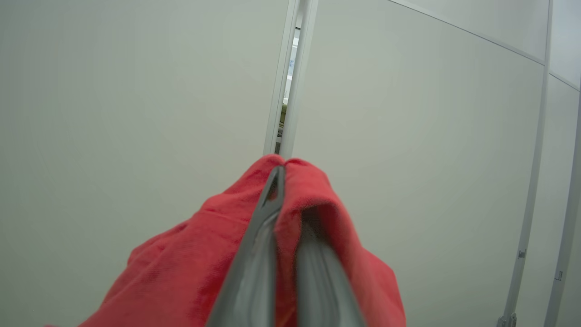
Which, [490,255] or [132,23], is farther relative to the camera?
[490,255]

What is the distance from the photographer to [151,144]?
0.521m

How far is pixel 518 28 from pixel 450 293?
107.0 cm

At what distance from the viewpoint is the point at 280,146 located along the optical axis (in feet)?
2.013

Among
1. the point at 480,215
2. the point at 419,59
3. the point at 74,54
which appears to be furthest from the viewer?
the point at 480,215

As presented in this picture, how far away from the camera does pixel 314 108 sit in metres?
0.625

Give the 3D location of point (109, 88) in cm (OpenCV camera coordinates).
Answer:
(-40.3, -16.8, 49.0)

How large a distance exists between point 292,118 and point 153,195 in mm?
400

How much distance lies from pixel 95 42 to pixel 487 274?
59.42 inches

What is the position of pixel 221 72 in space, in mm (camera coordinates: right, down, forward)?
(-165, -225, 552)

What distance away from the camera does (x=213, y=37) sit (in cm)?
54.1

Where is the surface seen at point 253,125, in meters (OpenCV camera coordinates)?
(-0.090, -0.099, 0.582)

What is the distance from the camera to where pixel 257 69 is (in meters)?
0.575

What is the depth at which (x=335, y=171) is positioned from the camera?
0.654 metres

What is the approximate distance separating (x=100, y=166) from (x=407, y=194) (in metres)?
0.865

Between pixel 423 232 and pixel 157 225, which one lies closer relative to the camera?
pixel 157 225

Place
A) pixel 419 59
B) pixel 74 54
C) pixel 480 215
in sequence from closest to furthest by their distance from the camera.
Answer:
pixel 74 54 → pixel 419 59 → pixel 480 215

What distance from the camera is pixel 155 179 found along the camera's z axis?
528mm

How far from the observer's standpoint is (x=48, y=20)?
0.446 m

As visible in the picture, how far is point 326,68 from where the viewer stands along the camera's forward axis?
0.623 metres

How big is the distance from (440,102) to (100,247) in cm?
106.7

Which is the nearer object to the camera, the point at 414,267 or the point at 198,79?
the point at 198,79

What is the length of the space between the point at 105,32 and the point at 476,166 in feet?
3.952
